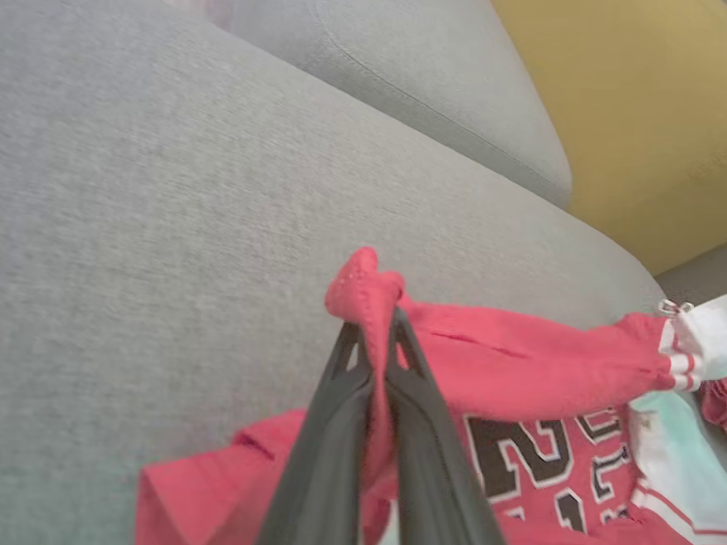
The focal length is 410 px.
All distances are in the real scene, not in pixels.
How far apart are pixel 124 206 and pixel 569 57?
0.943 meters

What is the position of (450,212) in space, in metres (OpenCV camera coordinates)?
(0.068, -0.046, 0.319)

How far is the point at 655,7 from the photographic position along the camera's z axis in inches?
28.07

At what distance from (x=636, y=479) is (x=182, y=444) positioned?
0.276 meters

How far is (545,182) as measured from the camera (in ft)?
2.326

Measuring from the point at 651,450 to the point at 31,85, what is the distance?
400mm

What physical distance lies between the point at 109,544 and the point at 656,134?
0.845 m

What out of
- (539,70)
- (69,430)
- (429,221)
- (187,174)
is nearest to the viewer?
(69,430)

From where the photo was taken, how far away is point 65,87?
0.181 m

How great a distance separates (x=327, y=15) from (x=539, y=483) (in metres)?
0.520

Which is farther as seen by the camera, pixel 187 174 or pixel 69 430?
pixel 187 174

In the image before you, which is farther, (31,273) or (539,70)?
(539,70)

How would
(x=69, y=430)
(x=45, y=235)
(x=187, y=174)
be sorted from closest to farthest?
(x=69, y=430) < (x=45, y=235) < (x=187, y=174)

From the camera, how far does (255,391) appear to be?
0.515 feet

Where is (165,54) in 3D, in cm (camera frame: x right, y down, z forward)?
(-11.2, -12.3, 23.3)

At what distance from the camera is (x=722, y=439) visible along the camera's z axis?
0.429 m

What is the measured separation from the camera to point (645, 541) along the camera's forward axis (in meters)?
0.214

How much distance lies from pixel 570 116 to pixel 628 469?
74.1cm

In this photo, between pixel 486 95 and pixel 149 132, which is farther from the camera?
pixel 486 95

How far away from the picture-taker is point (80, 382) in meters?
0.127

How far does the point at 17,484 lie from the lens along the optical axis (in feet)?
0.351

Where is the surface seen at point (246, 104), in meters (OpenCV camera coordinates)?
(-0.070, -0.101, 0.249)

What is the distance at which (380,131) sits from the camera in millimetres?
328
